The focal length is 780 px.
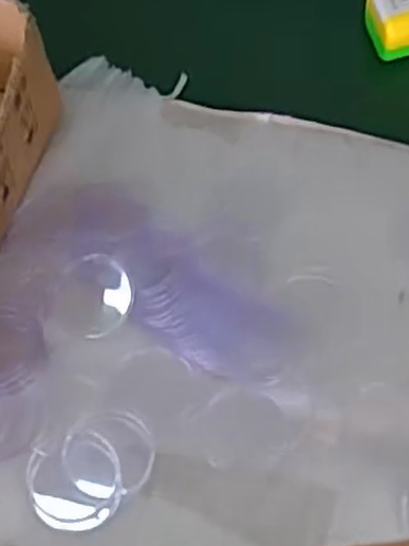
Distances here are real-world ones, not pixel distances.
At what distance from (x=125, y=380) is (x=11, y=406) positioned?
2.29 inches

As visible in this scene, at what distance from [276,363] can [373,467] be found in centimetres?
6.8

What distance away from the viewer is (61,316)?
1.326 ft

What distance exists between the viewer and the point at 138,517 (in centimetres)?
36.2

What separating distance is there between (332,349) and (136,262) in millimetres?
111

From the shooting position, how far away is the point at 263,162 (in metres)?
0.449

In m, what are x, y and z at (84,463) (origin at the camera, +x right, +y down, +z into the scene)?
(-0.058, 0.092, 0.371)

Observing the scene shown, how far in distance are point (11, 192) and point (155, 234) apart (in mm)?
80

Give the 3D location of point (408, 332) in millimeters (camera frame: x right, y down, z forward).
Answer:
(104, 31, 401)

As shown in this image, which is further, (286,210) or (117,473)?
(286,210)

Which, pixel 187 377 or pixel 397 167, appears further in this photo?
pixel 397 167

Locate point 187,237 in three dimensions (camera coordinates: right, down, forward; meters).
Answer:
(-0.009, -0.018, 0.420)

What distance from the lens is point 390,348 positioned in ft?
1.303

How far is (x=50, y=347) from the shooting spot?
396 mm

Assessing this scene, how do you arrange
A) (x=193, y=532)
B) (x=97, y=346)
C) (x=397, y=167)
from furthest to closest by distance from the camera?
1. (x=397, y=167)
2. (x=97, y=346)
3. (x=193, y=532)

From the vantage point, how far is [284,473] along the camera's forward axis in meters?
0.368

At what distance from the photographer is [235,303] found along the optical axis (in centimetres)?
40.4

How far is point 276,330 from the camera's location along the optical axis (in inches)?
15.73

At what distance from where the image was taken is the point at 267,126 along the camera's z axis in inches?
18.41

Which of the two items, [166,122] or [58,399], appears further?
[166,122]

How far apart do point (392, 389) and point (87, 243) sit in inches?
6.93

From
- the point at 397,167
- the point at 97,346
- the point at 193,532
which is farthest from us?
the point at 397,167

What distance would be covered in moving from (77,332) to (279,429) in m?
0.114
